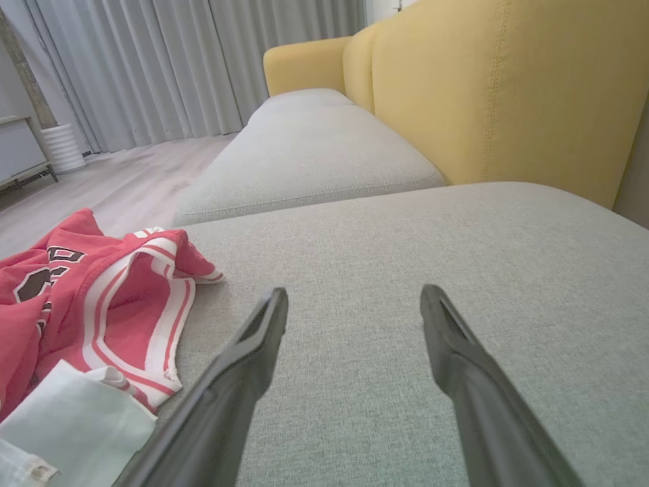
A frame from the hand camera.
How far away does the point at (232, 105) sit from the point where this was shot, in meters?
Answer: Somewhere near 3.594 m.
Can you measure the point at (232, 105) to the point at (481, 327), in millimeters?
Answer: Roughly 3820 mm in a straight line.
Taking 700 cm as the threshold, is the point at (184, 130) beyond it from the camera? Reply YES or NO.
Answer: NO
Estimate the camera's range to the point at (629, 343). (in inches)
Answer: It's 7.5 in away.
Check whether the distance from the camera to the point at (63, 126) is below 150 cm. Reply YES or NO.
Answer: NO
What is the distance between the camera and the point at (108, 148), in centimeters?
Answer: 371.2 cm.
